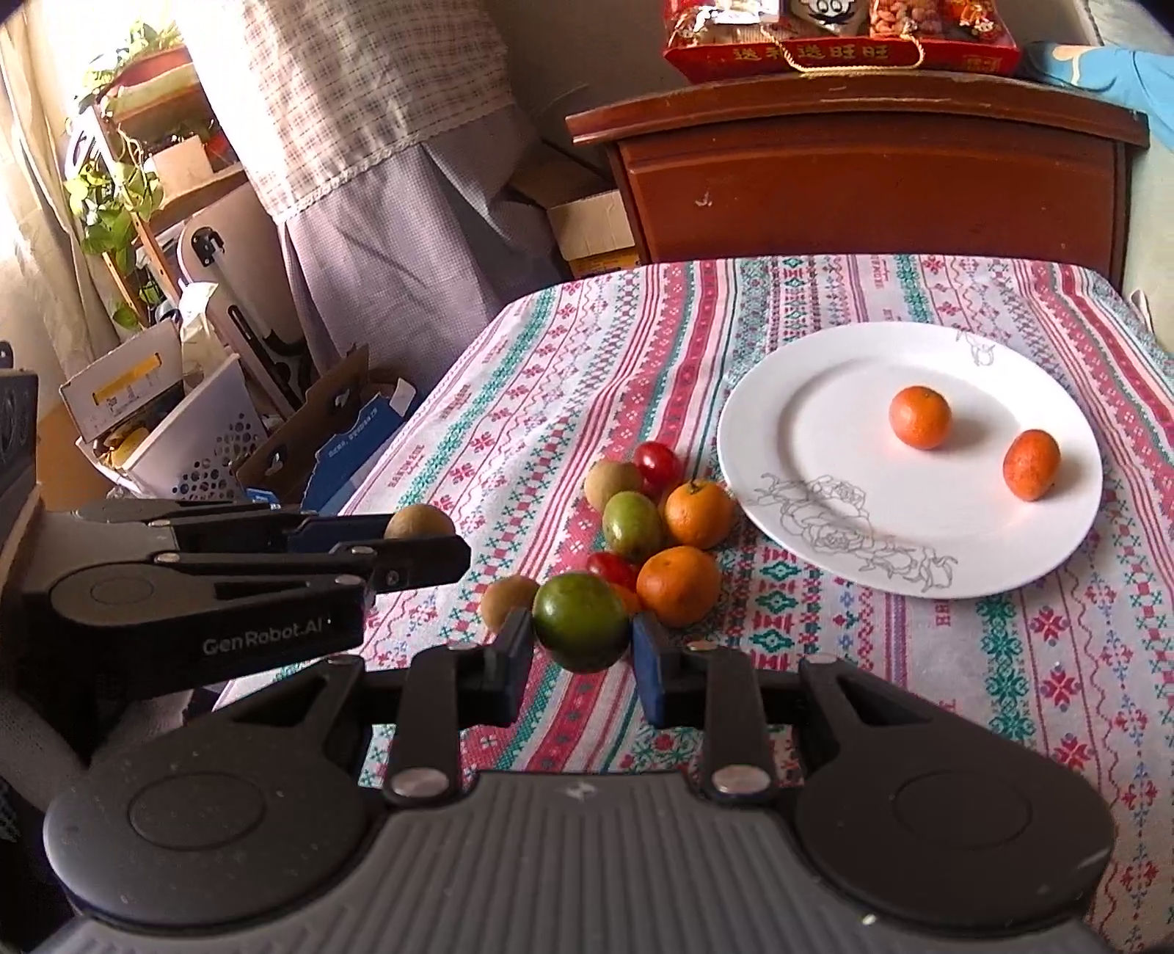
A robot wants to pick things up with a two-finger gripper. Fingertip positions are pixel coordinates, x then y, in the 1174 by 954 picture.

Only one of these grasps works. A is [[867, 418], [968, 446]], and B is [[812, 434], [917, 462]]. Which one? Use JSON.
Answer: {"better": "A", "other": "misses"}

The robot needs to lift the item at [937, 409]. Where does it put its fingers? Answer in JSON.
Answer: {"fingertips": [[873, 426], [963, 433]]}

